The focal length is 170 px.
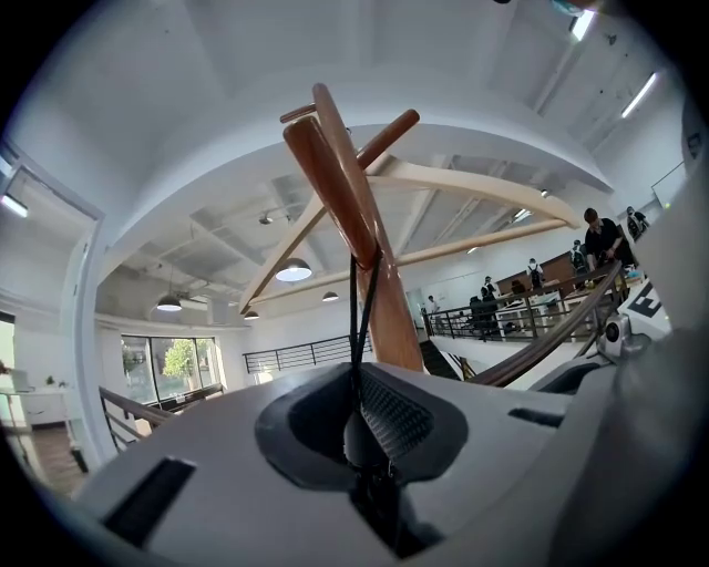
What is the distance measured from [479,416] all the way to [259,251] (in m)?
4.609

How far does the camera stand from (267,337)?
5533 mm

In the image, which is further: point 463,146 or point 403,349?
point 463,146

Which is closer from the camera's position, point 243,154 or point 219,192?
point 243,154

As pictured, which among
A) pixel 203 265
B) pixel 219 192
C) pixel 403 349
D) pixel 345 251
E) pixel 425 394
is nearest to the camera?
pixel 425 394

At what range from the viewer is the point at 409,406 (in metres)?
0.061

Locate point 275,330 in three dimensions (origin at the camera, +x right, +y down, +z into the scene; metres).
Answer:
(-2.941, 1.742, 5.637)

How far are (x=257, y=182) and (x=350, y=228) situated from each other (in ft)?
3.474

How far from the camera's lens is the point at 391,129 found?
0.131 m

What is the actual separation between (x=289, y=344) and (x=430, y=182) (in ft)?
20.676

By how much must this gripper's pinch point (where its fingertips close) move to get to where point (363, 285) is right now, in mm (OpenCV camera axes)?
(-2, -52, 7)

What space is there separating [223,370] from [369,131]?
7138 mm

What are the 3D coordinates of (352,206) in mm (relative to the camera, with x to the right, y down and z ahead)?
(-2, -46, 96)

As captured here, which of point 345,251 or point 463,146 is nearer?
point 463,146

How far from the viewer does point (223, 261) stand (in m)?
3.447

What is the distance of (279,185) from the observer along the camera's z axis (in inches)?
95.23

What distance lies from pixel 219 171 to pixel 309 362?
5.879 metres

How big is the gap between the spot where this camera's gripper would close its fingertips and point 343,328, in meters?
5.862

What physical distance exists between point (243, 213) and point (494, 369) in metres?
3.711

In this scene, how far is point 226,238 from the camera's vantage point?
2.883 meters

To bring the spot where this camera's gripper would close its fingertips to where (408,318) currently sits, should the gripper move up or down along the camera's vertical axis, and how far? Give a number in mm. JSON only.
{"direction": "up", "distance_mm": 28}

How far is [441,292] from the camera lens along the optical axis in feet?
19.699

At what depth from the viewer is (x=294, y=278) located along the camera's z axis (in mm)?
2409

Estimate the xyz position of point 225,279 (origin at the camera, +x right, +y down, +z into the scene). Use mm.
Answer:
(-3841, -102, 4193)

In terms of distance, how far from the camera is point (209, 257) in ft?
10.185

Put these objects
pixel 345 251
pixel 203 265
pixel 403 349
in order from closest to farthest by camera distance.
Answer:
1. pixel 403 349
2. pixel 203 265
3. pixel 345 251

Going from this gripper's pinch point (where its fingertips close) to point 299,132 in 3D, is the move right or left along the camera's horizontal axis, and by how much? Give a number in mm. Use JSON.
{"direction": "left", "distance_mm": 31}
